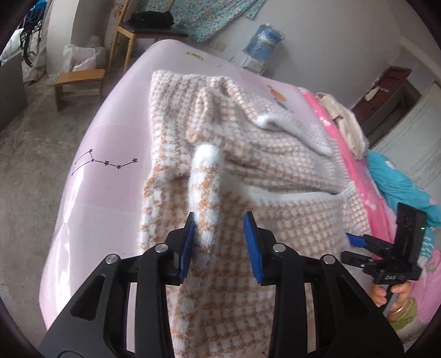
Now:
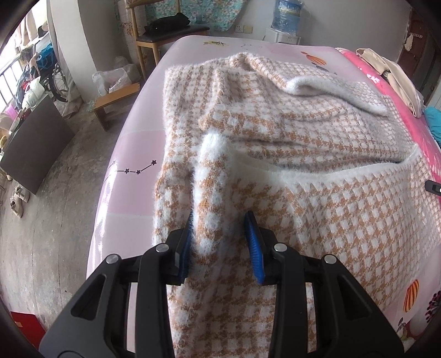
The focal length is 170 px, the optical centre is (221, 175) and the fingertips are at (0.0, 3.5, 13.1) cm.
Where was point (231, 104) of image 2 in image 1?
[214, 124]
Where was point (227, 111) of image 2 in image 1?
[213, 131]
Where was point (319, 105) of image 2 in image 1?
[278, 140]
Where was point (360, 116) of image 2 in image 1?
[309, 155]
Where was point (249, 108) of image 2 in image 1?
[228, 132]
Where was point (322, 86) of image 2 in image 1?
[284, 126]
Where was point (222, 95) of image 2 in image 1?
[208, 115]
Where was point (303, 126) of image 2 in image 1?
[266, 155]
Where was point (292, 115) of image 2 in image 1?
[258, 145]
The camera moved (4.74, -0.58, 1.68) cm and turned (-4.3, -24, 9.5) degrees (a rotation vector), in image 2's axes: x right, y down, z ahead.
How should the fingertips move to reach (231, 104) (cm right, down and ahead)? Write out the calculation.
In image 1: (214, 124)
Lens distortion: small
Without the rotation = (214, 124) rotated by (4.3, 24, -9.5) degrees = (278, 102)
Shift in x = 278 - 231 = 47 px
Pixels from centre = 278 - 221 = 57 px
Depth = (focal length × move right - pixels from centre × move ahead) / shift = (170 × 4.74 - 57 × 1.68) / 47 = (805.8 - 95.76) / 47 = 710.04 / 47 = 15.1 cm
Right of the camera ≈ 0.9 cm
Down from the camera ≈ -6.8 cm
From the fingertips = (right, down, depth) - fingertips = (0.9, -6.8, 15.1) - (0.0, 3.5, 13.1) = (0.9, -10.3, 2.0) cm
Between the fingers? no
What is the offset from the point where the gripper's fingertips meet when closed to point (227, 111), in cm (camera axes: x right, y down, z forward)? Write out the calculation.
In image 1: (213, 131)
Lens distortion: small
Without the rotation = (213, 131) rotated by (4.3, 24, -9.5) degrees = (278, 110)
Shift in x = 278 - 227 = 51 px
Pixels from centre = 278 - 221 = 57 px
Depth = (focal length × move right - pixels from centre × move ahead) / shift = (170 × 4.74 - 57 × 1.68) / 51 = (805.8 - 95.76) / 51 = 710.04 / 51 = 13.9 cm
Right of the camera ≈ 0.5 cm
Down from the camera ≈ -5.5 cm
From the fingertips = (right, down, depth) - fingertips = (0.5, -5.5, 13.9) - (0.0, 3.5, 13.1) = (0.5, -9.0, 0.8) cm
Between the fingers? no
